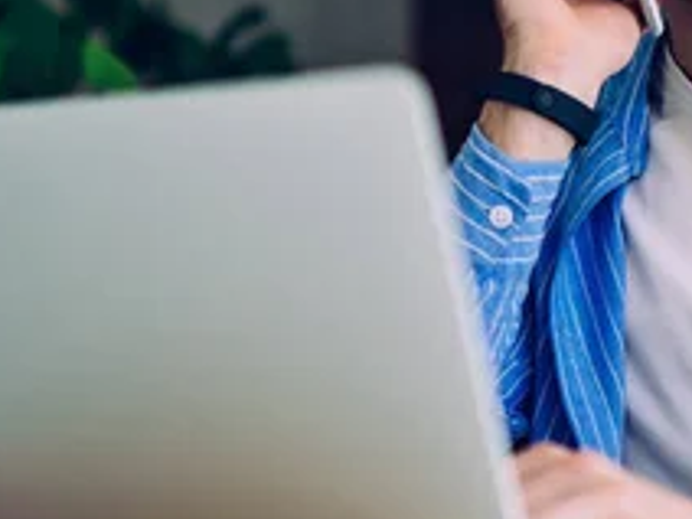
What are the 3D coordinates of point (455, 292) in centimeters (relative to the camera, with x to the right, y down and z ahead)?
(4, 1, 66)

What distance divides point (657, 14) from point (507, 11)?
117mm

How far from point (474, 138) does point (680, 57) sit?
0.21 m

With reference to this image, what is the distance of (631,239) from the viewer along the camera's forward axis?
1414 mm

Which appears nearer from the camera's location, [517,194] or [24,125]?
[24,125]

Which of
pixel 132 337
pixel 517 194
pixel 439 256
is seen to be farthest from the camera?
pixel 517 194

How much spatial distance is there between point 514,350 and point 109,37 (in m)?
1.01

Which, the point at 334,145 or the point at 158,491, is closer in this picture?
the point at 334,145

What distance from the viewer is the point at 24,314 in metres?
0.84

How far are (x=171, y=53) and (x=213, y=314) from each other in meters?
1.60

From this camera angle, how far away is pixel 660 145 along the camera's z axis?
1.45 m

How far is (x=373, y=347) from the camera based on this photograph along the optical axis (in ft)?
2.29

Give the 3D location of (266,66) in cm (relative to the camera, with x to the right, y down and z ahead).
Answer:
(-10, -24, 232)

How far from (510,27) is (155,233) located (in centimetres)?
68

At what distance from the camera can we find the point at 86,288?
31.4 inches

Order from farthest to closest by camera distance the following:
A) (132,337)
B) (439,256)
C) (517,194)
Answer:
(517,194) → (132,337) → (439,256)

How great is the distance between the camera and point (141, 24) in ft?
7.57

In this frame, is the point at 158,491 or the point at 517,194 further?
the point at 517,194

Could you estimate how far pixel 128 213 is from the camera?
76 cm

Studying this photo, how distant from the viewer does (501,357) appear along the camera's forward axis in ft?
4.66

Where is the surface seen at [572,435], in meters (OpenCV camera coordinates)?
(0.17, 0.13, 1.39)

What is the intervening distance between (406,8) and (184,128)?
35.9ft

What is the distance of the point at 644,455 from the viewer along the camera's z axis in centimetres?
138
